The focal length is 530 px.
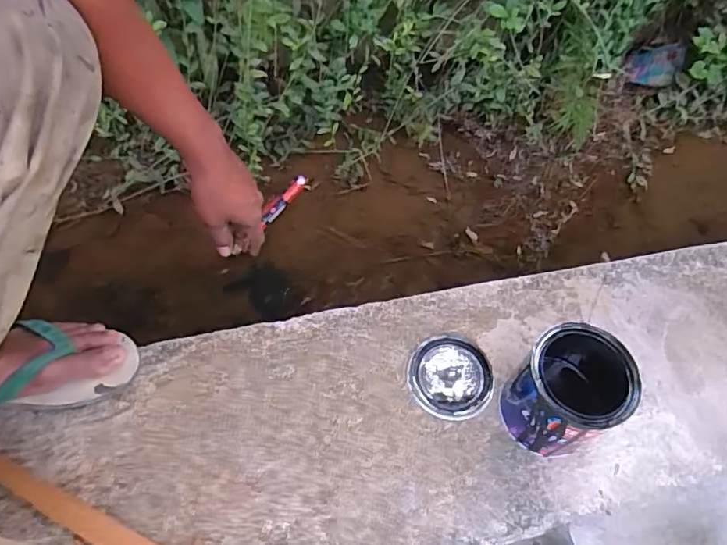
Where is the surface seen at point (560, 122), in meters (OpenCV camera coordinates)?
(0.661, -0.501, 1.741)

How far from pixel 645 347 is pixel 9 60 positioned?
2.340ft

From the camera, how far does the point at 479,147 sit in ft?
5.822

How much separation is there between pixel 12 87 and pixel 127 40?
131mm

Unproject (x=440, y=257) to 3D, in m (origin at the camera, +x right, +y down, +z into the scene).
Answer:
(0.233, -0.046, 1.588)

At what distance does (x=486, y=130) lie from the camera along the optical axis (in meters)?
1.810

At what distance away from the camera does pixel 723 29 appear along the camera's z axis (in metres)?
1.756

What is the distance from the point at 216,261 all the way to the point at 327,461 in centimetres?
107.5

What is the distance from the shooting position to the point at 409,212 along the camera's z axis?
1.640 m

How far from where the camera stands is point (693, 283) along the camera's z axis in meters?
0.735

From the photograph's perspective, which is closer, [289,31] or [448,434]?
[448,434]

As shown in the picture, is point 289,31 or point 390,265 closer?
point 289,31

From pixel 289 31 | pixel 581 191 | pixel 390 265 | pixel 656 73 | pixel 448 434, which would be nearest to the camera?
pixel 448 434

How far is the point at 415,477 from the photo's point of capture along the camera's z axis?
574 mm

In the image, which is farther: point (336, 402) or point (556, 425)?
point (336, 402)

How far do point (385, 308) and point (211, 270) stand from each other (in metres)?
0.989

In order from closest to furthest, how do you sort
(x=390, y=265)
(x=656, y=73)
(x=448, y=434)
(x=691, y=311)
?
(x=448, y=434) < (x=691, y=311) < (x=390, y=265) < (x=656, y=73)

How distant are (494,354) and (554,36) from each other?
50.82 inches

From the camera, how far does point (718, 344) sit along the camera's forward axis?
68.7 centimetres

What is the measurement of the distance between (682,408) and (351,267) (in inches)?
41.10

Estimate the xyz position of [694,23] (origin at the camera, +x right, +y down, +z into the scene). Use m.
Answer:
(1.196, -0.898, 1.852)

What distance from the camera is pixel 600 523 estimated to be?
56.1 cm

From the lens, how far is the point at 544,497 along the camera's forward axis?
571 mm
